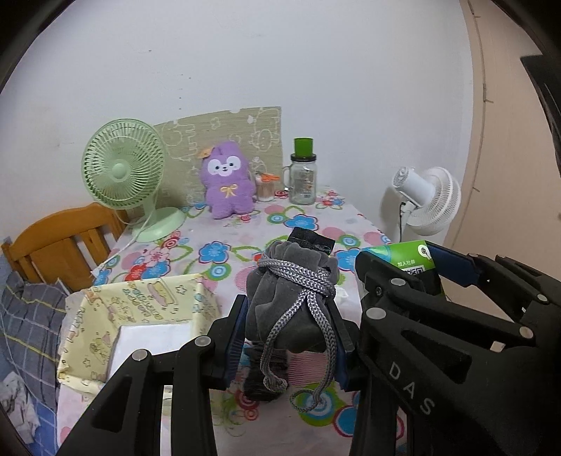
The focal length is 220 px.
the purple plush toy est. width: 13 centimetres
